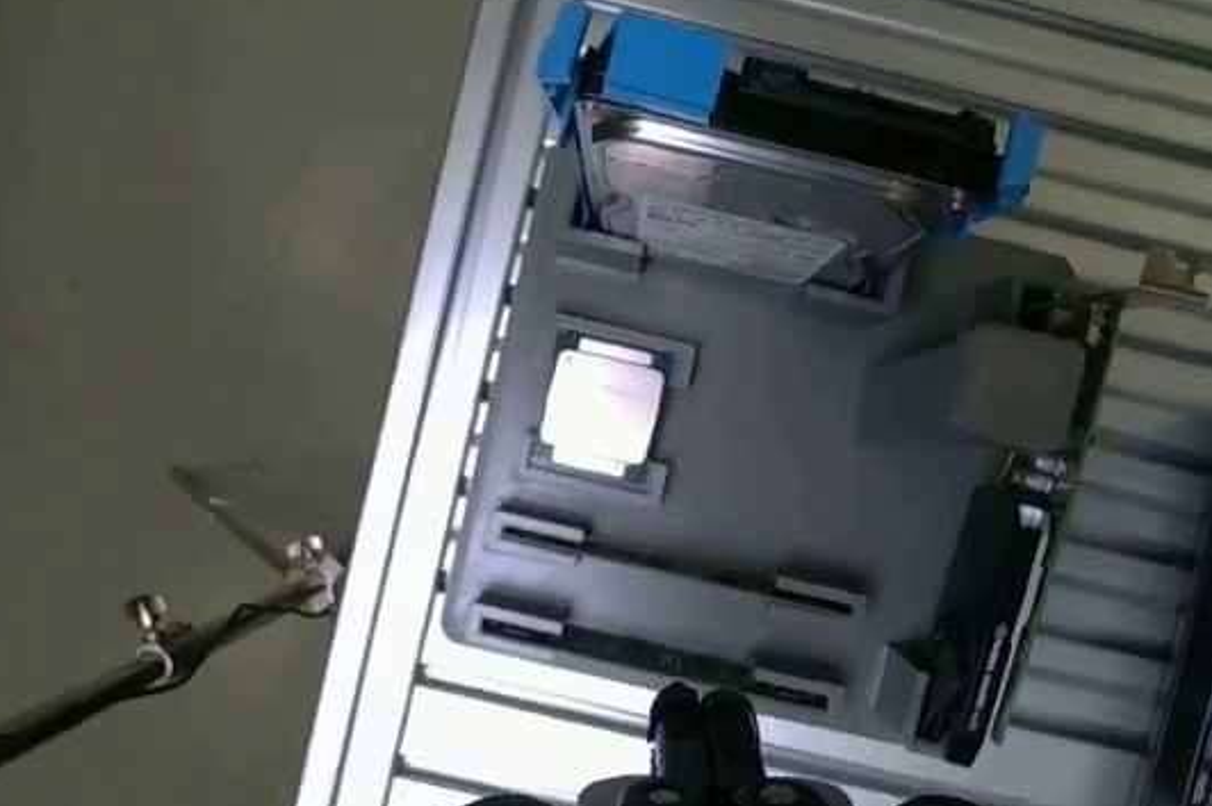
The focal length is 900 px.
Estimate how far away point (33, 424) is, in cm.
123.7
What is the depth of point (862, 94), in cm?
20.7
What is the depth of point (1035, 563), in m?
0.285
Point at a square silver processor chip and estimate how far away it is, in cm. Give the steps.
Pixel: (607, 390)
Endpoints: (587, 470), (617, 344)
Span in the image = √((617 - 587)² + (470 - 344)²) = 130 px
Actual span ≈ 5.0 cm
Depth = focal length · actual span / span in the image = 900 · 5.0 / 130 = 34.6 cm
